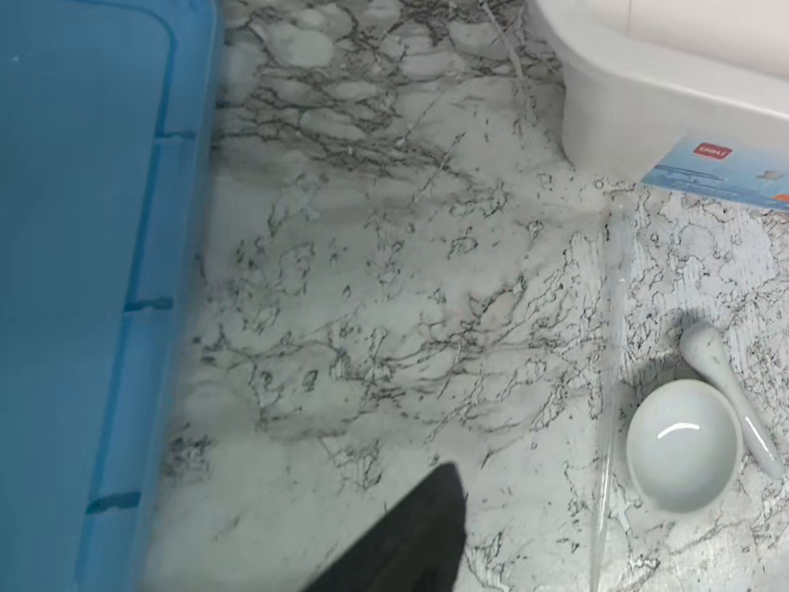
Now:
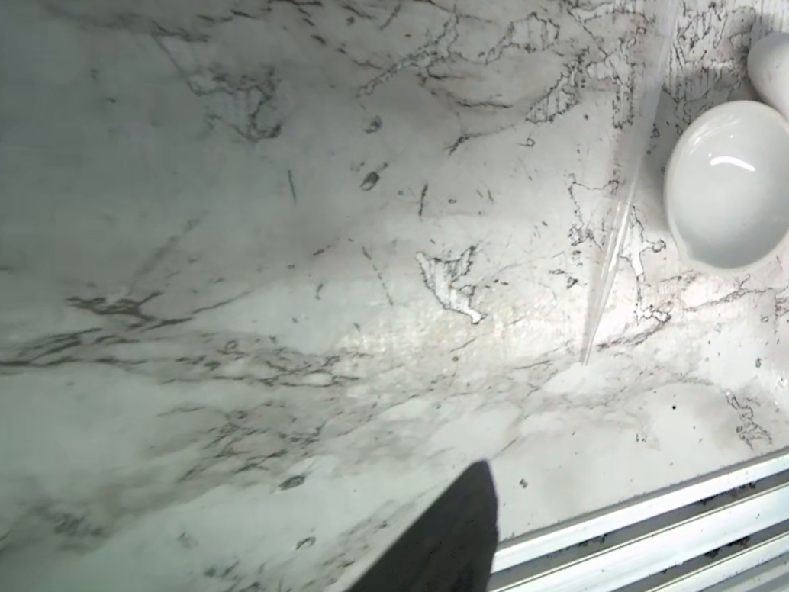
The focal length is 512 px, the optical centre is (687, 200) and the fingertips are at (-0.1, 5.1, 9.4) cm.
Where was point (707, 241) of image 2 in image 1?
[671, 493]
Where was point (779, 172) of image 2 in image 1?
[717, 426]
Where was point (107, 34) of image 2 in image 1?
[296, 444]
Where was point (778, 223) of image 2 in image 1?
[725, 465]
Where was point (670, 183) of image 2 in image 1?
[631, 455]
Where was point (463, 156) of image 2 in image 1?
[490, 466]
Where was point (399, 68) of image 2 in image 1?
[449, 418]
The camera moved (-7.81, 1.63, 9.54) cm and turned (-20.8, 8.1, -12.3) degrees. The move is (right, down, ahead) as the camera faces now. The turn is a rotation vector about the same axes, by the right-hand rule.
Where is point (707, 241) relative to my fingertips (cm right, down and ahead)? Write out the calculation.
Match in image 1: (671, 493)
Lens distortion: small
Without the rotation = (671, 493) rotated by (20.8, -8.1, 12.3) degrees = (566, 269)
Disparity in x = 566 - 707 = -141 px
Pixels from centre = 566 - 687 = -121 px
Depth = (focal length * move right - pixels from centre * move ahead) / disparity = (512 * (-7.81) - (-121) * 9.54) / (-141) = (-3998.72 - (-1154.34)) / (-141) = -2844.38 / (-141) = 20.2 cm
Right of the camera = (x - centre x) * depth / focal length = (707 - 687) * 20.2 / 512 = 0.8 cm
Down from the camera = (y - centre y) * depth / focal length = (241 - 200) * 20.2 / 512 = 1.6 cm
Offset = (right, down, depth) - fingertips = (0.8, 1.6, 20.2) - (-0.1, 5.1, 9.4) = (0.9, -3.5, 10.8) cm
Would closing now pinch that exact spot? no
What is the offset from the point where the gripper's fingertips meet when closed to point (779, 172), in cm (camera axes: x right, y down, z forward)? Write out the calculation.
Match in image 1: (717, 426)
Lens distortion: small
Without the rotation = (717, 426) rotated by (20.8, -8.1, 12.3) degrees = (619, 222)
Disparity in x = 619 - 779 = -160 px
Pixels from centre = 619 - 687 = -68 px
Depth = (focal length * move right - pixels from centre * move ahead) / disparity = (512 * (-7.81) - (-68) * 9.54) / (-160) = (-3998.72 - (-648.72)) / (-160) = -3350 / (-160) = 20.9 cm
Right of the camera = (x - centre x) * depth / focal length = (779 - 687) * 20.9 / 512 = 3.8 cm
Down from the camera = (y - centre y) * depth / focal length = (172 - 200) * 20.9 / 512 = -1.1 cm
Offset = (right, down, depth) - fingertips = (3.8, -1.1, 20.9) - (-0.1, 5.1, 9.4) = (3.9, -6.2, 11.5) cm
Would closing now pinch that exact spot? no
